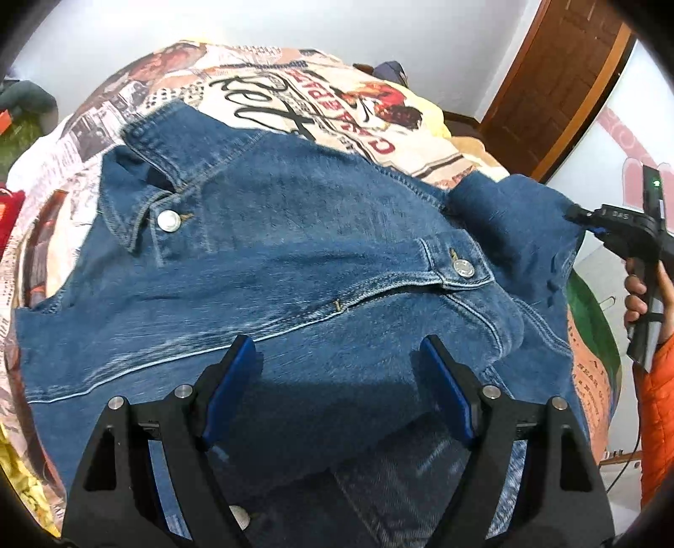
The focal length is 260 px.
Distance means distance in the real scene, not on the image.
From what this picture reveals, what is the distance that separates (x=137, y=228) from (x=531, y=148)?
2084 millimetres

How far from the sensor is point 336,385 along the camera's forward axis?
4.92 inches

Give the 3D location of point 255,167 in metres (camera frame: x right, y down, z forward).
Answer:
(-0.059, -0.075, 0.170)

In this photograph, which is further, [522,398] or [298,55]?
[298,55]

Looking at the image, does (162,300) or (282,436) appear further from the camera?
(162,300)

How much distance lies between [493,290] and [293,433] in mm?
155

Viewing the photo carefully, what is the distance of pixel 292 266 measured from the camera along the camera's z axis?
165 millimetres

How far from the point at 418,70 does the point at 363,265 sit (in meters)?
1.775

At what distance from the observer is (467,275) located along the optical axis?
0.161 m

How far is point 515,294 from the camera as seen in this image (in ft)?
0.613

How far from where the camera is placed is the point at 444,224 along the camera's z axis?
0.225 metres

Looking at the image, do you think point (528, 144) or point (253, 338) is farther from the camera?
point (528, 144)

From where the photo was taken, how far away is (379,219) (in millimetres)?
198

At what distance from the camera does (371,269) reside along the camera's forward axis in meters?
0.162

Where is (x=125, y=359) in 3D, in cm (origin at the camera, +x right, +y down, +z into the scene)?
(-14.0, 5.8, 12.1)

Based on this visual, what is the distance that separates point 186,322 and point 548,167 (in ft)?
4.369

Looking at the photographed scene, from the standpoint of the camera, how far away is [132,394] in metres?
0.109

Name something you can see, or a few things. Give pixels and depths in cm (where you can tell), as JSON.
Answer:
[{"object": "blue denim jacket", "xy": [295, 261], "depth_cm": 16.6}, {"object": "printed blanket", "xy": [320, 93], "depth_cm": 30.4}, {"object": "orange sleeve", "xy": [657, 422]}]
